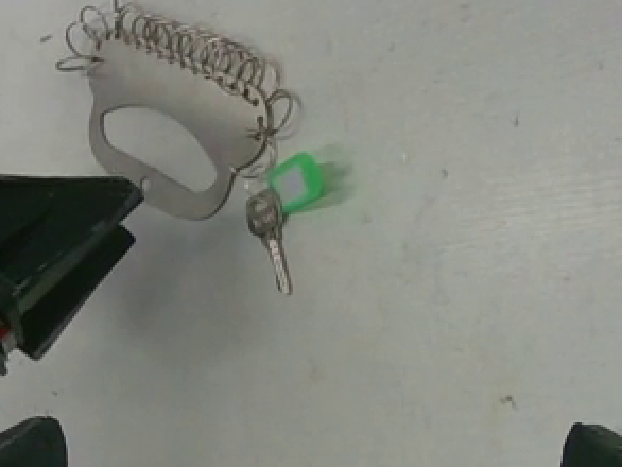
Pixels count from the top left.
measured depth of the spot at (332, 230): 40 centimeters.
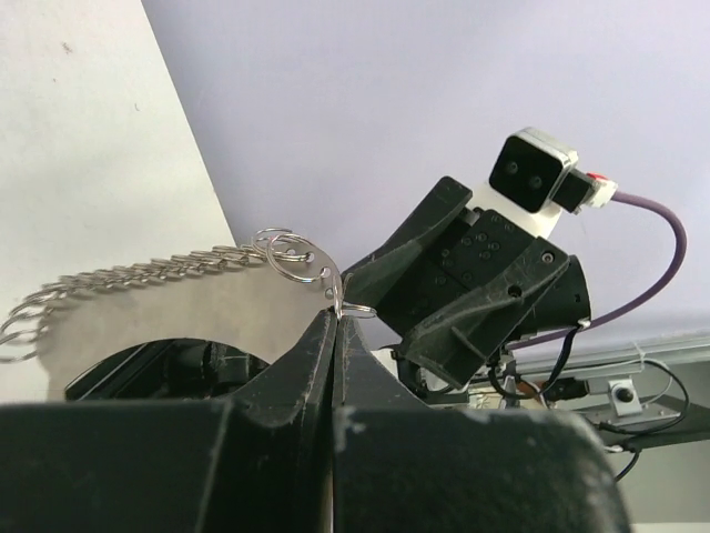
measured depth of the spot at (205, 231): 66 centimeters.
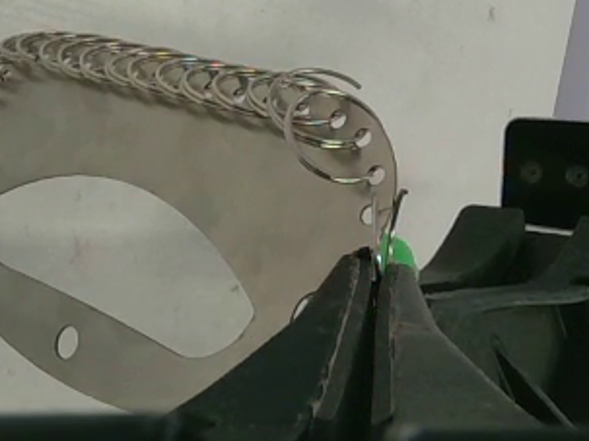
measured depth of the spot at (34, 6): 28 centimeters.
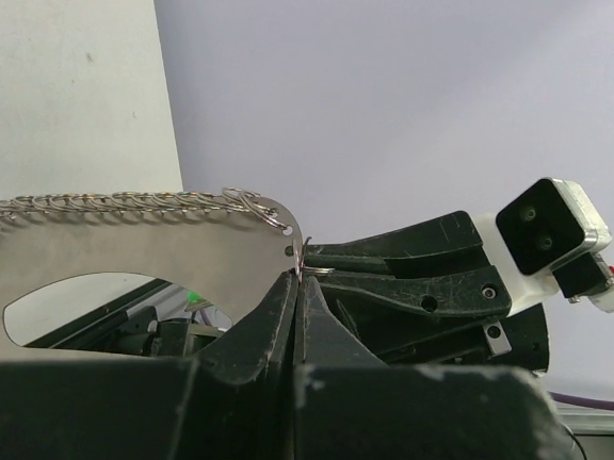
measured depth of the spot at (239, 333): 9 centimeters.
